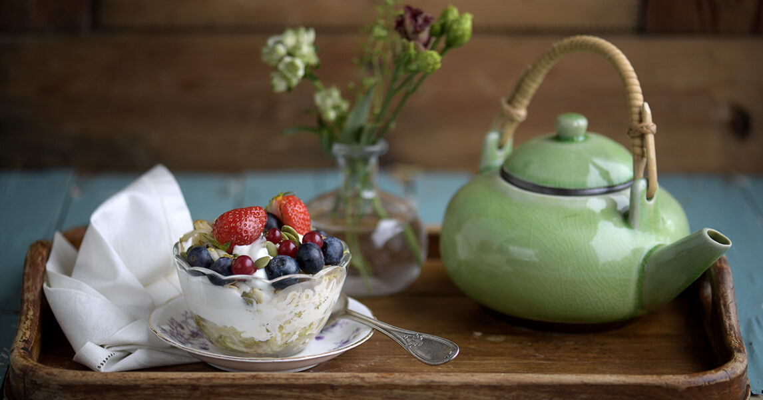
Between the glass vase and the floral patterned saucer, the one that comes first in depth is the floral patterned saucer.
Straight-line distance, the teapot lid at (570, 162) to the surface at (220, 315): 28 centimetres.
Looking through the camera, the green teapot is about 81 centimetres away.
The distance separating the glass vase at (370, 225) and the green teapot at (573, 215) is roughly 18 centimetres.
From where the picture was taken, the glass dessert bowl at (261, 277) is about 74 centimetres away.
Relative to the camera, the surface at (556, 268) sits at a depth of 80 centimetres.
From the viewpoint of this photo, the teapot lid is 83 centimetres away.
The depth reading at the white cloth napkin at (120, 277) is 83 centimetres.
